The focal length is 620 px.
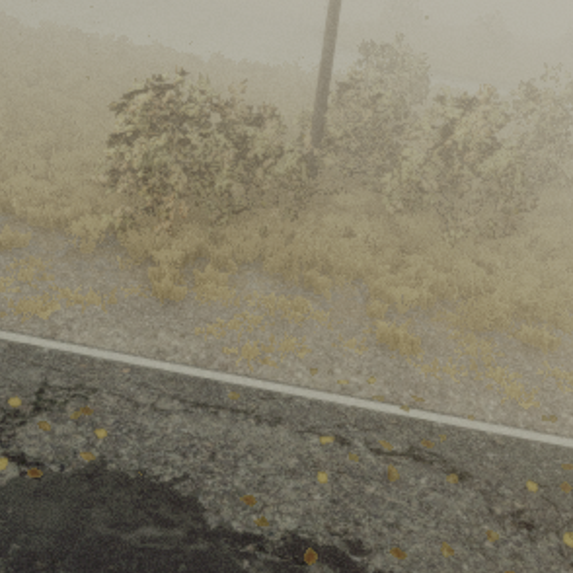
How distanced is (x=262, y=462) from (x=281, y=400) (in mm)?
1062

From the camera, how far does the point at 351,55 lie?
3064 centimetres

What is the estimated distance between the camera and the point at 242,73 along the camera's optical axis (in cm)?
2166

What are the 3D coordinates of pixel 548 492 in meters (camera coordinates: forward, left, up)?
(6.86, -2.84, -2.18)

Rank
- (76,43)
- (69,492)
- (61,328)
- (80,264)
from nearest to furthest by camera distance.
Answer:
(69,492) < (61,328) < (80,264) < (76,43)

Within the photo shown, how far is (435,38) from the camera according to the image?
34773mm

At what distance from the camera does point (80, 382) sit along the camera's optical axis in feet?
25.0

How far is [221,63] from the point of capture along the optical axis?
919 inches

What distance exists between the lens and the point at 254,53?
28928 millimetres

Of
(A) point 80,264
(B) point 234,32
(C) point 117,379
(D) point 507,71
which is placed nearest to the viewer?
(C) point 117,379

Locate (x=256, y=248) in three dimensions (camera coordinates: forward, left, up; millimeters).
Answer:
(10824, 502, 709)

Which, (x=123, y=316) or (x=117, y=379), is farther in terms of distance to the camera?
(x=123, y=316)

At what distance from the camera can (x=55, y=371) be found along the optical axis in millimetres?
7765

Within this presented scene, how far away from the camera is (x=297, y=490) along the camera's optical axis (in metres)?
6.54

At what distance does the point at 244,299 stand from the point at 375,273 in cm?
241

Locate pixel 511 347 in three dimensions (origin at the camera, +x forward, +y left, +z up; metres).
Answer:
(9.48, -3.44, -0.89)

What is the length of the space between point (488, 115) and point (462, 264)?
3869 millimetres

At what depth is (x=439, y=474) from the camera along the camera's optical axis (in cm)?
692

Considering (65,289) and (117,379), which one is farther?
(65,289)

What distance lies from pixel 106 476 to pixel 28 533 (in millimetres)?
840

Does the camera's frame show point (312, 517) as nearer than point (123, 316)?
Yes
